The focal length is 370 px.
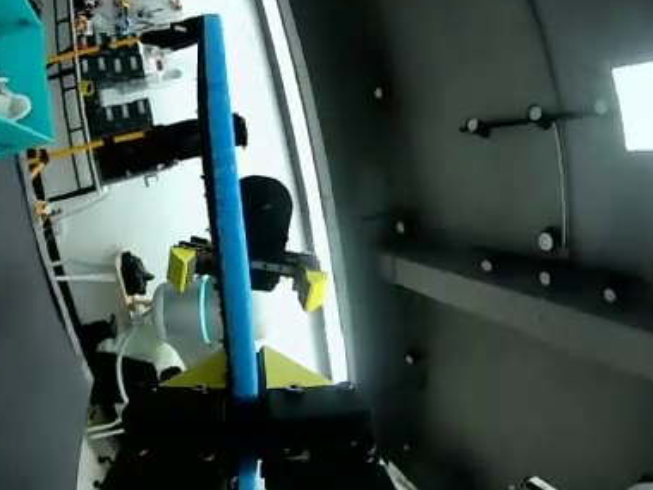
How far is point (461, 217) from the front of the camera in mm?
2816

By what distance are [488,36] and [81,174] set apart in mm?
3384

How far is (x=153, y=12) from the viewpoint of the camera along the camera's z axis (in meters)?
2.576

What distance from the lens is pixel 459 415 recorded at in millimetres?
3272

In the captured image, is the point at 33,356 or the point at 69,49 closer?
the point at 33,356

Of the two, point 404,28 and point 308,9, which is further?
point 308,9

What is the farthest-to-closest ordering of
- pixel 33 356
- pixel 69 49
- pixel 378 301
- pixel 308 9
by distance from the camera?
1. pixel 378 301
2. pixel 308 9
3. pixel 69 49
4. pixel 33 356

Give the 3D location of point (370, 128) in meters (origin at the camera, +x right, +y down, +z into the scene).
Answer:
(0.455, -1.117, 3.401)

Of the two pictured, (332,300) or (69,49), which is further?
(332,300)

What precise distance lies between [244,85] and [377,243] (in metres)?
2.005

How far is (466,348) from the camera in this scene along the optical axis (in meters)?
3.100

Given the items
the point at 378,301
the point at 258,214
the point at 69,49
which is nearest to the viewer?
the point at 258,214

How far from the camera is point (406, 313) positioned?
3910 millimetres

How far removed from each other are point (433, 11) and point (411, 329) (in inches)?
121.77

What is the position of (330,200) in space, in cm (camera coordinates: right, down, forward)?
(4.2, -40.2, 328.6)

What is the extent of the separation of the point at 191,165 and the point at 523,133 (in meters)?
2.677

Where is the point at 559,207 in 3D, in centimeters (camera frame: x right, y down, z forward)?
(150.9, -19.1, 196.6)

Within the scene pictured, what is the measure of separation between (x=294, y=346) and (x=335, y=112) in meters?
2.392

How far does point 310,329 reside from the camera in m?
3.815

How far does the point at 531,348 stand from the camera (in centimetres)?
239.1

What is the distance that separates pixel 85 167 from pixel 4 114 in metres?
2.716

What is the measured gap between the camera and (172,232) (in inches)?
118.06

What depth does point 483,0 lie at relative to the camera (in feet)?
6.123
